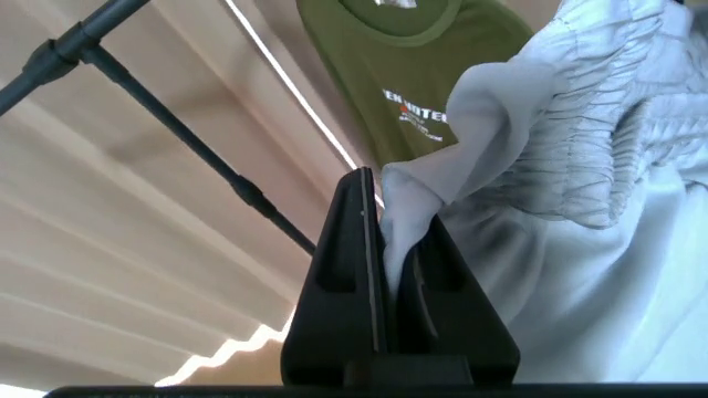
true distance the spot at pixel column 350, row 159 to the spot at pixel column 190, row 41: 423 mm.
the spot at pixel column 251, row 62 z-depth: 675 mm.
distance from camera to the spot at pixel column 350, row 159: 894 mm.
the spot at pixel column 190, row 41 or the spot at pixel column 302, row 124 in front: The spot at pixel column 190, row 41.
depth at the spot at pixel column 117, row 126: 719 mm.
